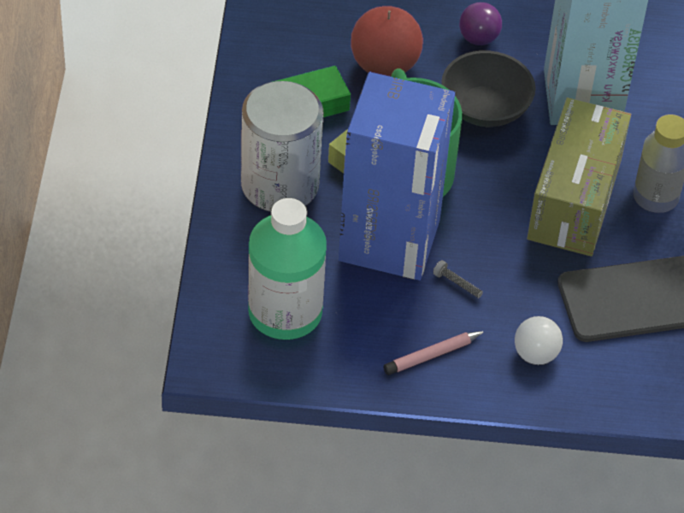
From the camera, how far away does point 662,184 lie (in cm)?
210.0

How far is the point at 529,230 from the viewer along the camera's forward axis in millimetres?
2094

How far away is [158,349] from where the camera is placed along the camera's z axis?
2.750 meters

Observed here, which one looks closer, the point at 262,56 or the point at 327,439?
the point at 262,56

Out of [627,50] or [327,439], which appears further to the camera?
[327,439]

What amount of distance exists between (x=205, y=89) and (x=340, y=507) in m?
0.678

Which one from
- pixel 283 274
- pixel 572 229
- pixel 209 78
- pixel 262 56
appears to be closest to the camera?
pixel 283 274

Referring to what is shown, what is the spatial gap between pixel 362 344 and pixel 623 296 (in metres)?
0.246

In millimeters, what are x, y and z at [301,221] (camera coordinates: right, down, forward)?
(-35, -30, 1927)

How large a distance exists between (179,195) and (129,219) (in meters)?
0.075

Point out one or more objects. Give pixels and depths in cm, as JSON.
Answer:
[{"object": "ball", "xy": [538, 340], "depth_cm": 198.6}, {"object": "bottle", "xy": [662, 166], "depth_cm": 208.1}]

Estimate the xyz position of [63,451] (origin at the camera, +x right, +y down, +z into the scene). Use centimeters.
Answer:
(-32.9, 23.0, 265.3)

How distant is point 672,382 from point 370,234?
0.992 feet

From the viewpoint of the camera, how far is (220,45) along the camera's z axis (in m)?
2.243

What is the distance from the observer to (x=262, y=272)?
1958mm

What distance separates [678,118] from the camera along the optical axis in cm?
207.6

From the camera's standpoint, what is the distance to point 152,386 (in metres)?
2.716

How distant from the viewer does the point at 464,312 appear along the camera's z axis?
205.0 cm
